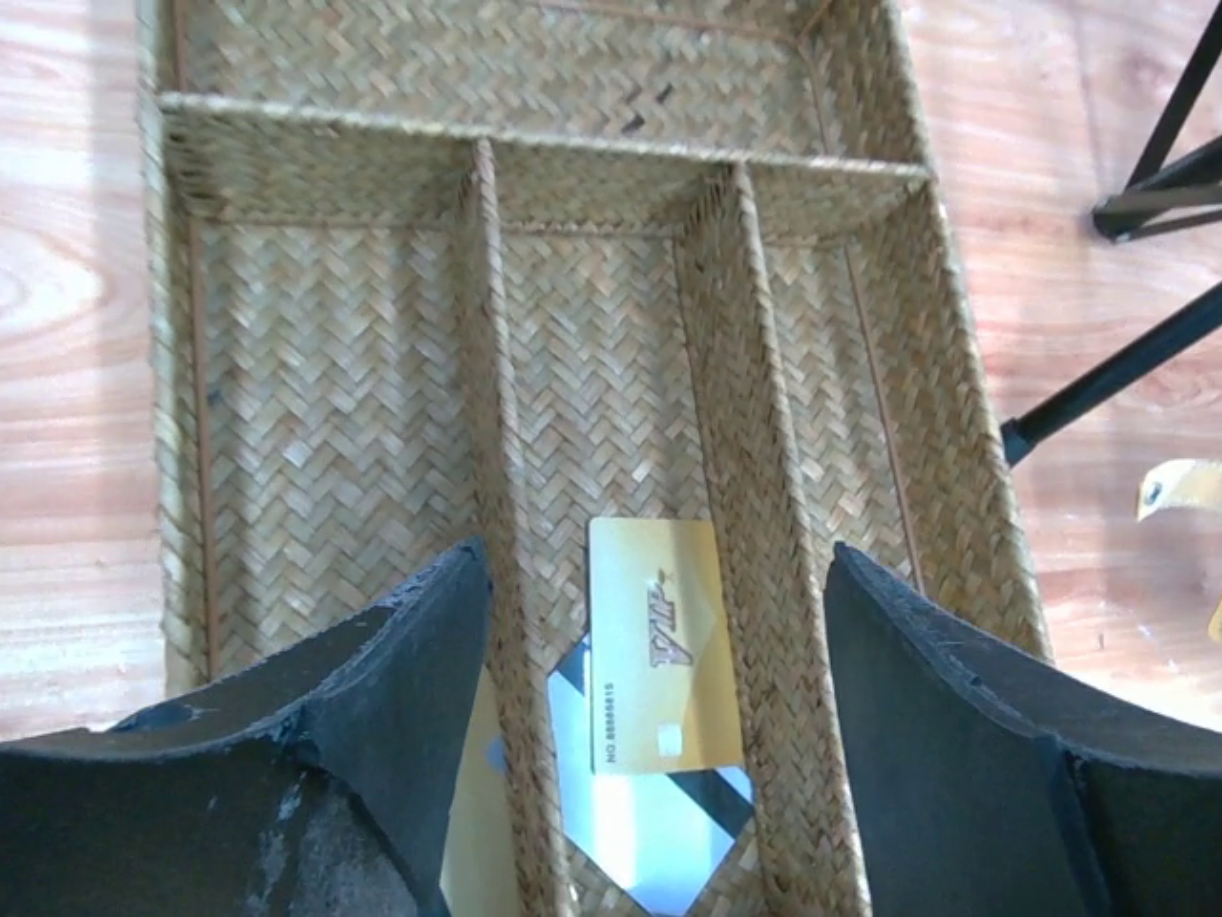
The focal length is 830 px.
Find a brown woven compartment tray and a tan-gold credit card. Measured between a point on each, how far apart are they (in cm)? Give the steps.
Brown woven compartment tray: at (440, 316), depth ≈ 28.0 cm
Tan-gold credit card: at (665, 717), depth ≈ 27.7 cm
Gap in the image plane ≈ 15.6 cm
Depth gap = 28.0 - 27.7 = 0.3 cm
Total distance = √(gap in the image plane² + depth gap²) = √(15.6² + 0.3²) = 15.6 cm
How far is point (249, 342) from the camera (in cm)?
25.7
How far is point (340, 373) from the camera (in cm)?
26.5
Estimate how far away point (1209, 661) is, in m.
0.383
